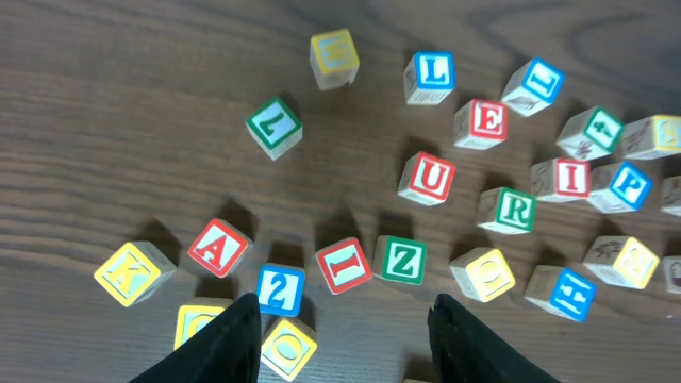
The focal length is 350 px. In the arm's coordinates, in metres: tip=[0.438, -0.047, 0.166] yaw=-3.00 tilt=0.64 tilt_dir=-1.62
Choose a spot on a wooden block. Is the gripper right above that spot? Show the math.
Wooden block: at (620, 260)
Going straight down, the gripper lands at: (308, 274)
Offset right in the picture ≈ 0.237 m
Offset up in the picture ≈ 0.014 m
Picture right, in the arm's axes = (cos(yaw), sin(yaw)) = (cos(-3.00), sin(-3.00)) = (-0.990, -0.141)
Picture up, in the arm's axes = (-sin(yaw), cos(yaw)) = (0.141, -0.990)
Move = offset right · picture right + offset up · picture up = 0.237 · (-0.990, -0.141) + 0.014 · (0.141, -0.990) = (-0.233, -0.047) m
New position = tip + move = (0.438, -0.047) + (-0.233, -0.047) = (0.205, -0.094) m
Length of the move = √((-0.233)² + (-0.047)²) = 0.238 m
Lined up (within 0.02 m)? 0.238 ≥ 0.02, so no
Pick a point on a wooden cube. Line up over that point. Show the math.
Wooden cube: at (289, 345)
Going straight down, the gripper lands at: (308, 274)
Offset right in the picture ≈ -0.012 m
Offset up in the picture ≈ -0.044 m
Picture right, in the arm's axes = (cos(yaw), sin(yaw)) = (cos(-3.00), sin(-3.00)) = (-0.990, -0.141)
Picture up, in the arm's axes = (-sin(yaw), cos(yaw)) = (0.141, -0.990)
Move = offset right · picture right + offset up · picture up = -0.012 · (-0.990, -0.141) + (-0.044) · (0.141, -0.990) = (0.006, 0.045) m
New position = tip + move = (0.438, -0.047) + (0.006, 0.045) = (0.444, -0.002) m
Length of the move = √(0.006² + 0.045²) = 0.045 m
Lined up before moving (within 0.02 m)? 0.045 ≥ 0.02, so no
